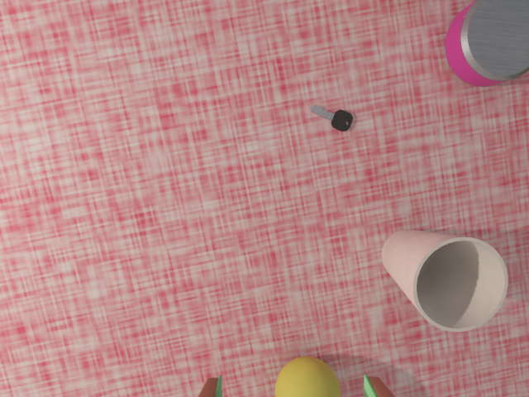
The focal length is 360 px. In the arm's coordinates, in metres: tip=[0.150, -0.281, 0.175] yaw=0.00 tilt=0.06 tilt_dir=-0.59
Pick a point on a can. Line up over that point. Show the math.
Can: pixel (489, 41)
Where the gripper would land: (261, 237)
Offset right in the picture ~ 0.215 m
Offset up in the picture ~ 0.192 m
Picture right, in the arm's axes = (cos(yaw), sin(yaw)) = (cos(0.00), sin(0.00)) = (1.000, 0.000)
Picture up, in the arm's axes = (-sin(yaw), cos(yaw)) = (0.000, 1.000)
Move = offset right * picture right + offset up * picture up = 0.215 * (1.000, 0.000) + 0.192 * (0.000, 1.000) = (0.215, 0.192) m
Goal = tip + move = (0.150, -0.281) + (0.215, 0.192) = (0.365, -0.089) m
Length of the move = sqrt(0.215**2 + 0.192**2) = 0.288 m
Lined up before moving (within 0.02 m)? 0.288 >= 0.02, so no
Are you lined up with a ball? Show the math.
Ball: pixel (307, 379)
Where the gripper would land: (261, 237)
Offset right in the picture ~ 0.042 m
Offset up in the picture ~ -0.128 m
Picture right, in the arm's axes = (cos(yaw), sin(yaw)) = (cos(0.00), sin(0.00)) = (1.000, 0.000)
Picture up, in the arm's axes = (-sin(yaw), cos(yaw)) = (0.000, 1.000)
Move = offset right * picture right + offset up * picture up = 0.042 * (1.000, 0.000) + (-0.128) * (0.000, 1.000) = (0.042, -0.128) m
Goal = tip + move = (0.150, -0.281) + (0.042, -0.128) = (0.192, -0.409) m
Length of the move = sqrt(0.042**2 + (-0.128)**2) = 0.135 m
Lined up (within 0.02 m)? 0.135 >= 0.02, so no
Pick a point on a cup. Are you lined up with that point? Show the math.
Cup: pixel (447, 277)
Where the gripper would land: (261, 237)
Offset right in the picture ~ 0.185 m
Offset up in the picture ~ -0.036 m
Picture right, in the arm's axes = (cos(yaw), sin(yaw)) = (cos(0.00), sin(0.00)) = (1.000, 0.000)
Picture up, in the arm's axes = (-sin(yaw), cos(yaw)) = (0.000, 1.000)
Move = offset right * picture right + offset up * picture up = 0.185 * (1.000, 0.000) + (-0.036) * (0.000, 1.000) = (0.185, -0.036) m
Goal = tip + move = (0.150, -0.281) + (0.185, -0.036) = (0.335, -0.317) m
Length of the move = sqrt(0.185**2 + (-0.036)**2) = 0.188 m
Lined up (within 0.02 m)? 0.188 >= 0.02, so no
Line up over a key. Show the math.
Key: pixel (335, 117)
Where the gripper would land: (261, 237)
Offset right in the picture ~ 0.077 m
Offset up in the picture ~ 0.125 m
Picture right, in the arm's axes = (cos(yaw), sin(yaw)) = (cos(0.00), sin(0.00)) = (1.000, 0.000)
Picture up, in the arm's axes = (-sin(yaw), cos(yaw)) = (0.000, 1.000)
Move = offset right * picture right + offset up * picture up = 0.077 * (1.000, 0.000) + 0.125 * (0.000, 1.000) = (0.077, 0.125) m
Goal = tip + move = (0.150, -0.281) + (0.077, 0.125) = (0.227, -0.156) m
Length of the move = sqrt(0.077**2 + 0.125**2) = 0.147 m
Lined up before moving (within 0.02 m)? 0.147 >= 0.02, so no
